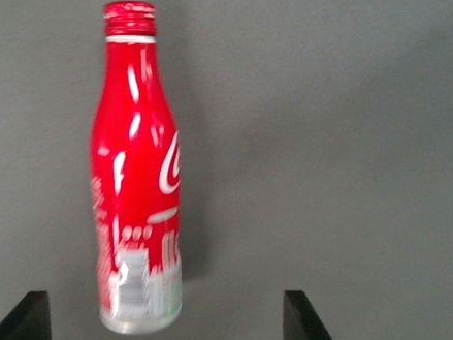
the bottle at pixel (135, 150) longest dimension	173 millimeters
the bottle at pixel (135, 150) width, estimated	45 millimeters
